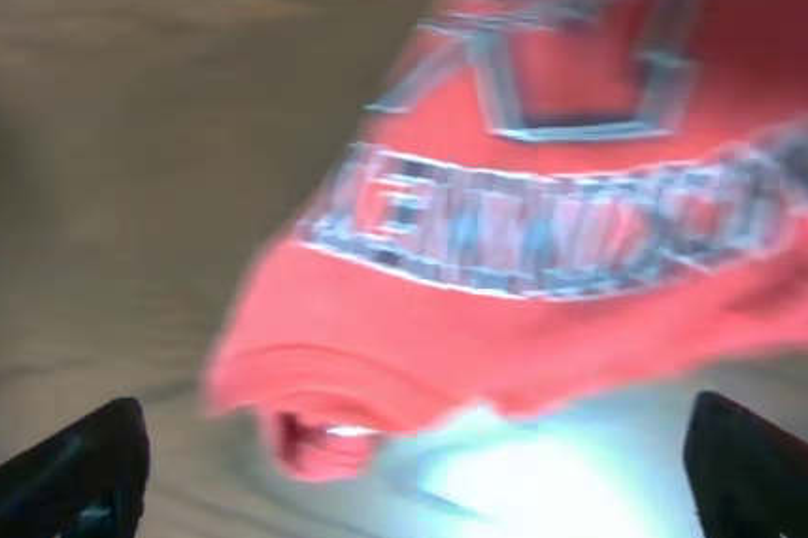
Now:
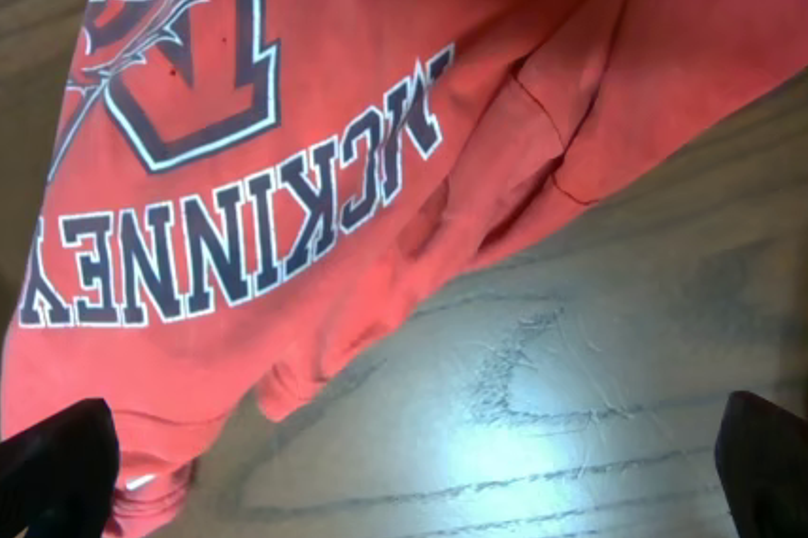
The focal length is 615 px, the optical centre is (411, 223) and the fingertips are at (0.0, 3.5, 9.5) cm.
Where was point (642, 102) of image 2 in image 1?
out of view
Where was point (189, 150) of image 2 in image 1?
[555, 131]
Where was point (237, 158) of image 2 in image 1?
[605, 153]
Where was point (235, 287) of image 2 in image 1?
[552, 283]
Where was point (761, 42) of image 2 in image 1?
out of view
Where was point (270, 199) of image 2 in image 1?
[623, 208]
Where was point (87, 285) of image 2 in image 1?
[394, 228]
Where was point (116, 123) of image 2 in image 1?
[482, 79]
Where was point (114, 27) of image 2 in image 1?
out of view
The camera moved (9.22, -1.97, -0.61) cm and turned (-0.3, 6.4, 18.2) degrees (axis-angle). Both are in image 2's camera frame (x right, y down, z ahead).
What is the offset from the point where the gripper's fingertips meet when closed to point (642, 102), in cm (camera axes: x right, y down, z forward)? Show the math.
In image 1: out of view, so can't triangulate
Depth ≈ 20.2 cm
Right of the camera = (x − centre x) × depth ÷ focal length = (642 − 411) × 20.2 ÷ 615 = 7.6 cm
Down from the camera = (y − centre y) × depth ÷ focal length = (102 − 223) × 20.2 ÷ 615 = -4.0 cm
Offset = (right, down, depth) − fingertips = (7.6, -4.0, 20.2) − (0.0, 3.5, 9.5) = (7.6, -7.5, 10.7) cm
Would the fingertips close on that exact spot? no
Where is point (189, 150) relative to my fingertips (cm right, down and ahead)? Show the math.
In image 1: (555, 131)
Lens distortion: small
Without the rotation = (555, 131) rotated by (0.3, -6.4, -18.2) degrees = (450, 100)
Disparity in x = 450 − 189 = 261 px
Pixels from centre = 450 − 411 = 39 px
Depth = (focal length × move right − pixels from centre × move ahead) ÷ disparity = (615 × 9.22 − 39 × (-0.61)) ÷ 261 = (5670.3 − (-23.79)) ÷ 261 = 5694.09 ÷ 261 = 21.8 cm
Right of the camera = (x − centre x) × depth ÷ focal length = (189 − 411) × 21.8 ÷ 615 = -7.9 cm
Down from the camera = (y − centre y) × depth ÷ focal length = (150 − 223) × 21.8 ÷ 615 = -2.6 cm
Offset = (right, down, depth) − fingertips = (-7.9, -2.6, 21.8) − (0.0, 3.5, 9.5) = (-7.9, -6.1, 12.3) cm
Would the fingertips close on that exact spot? no
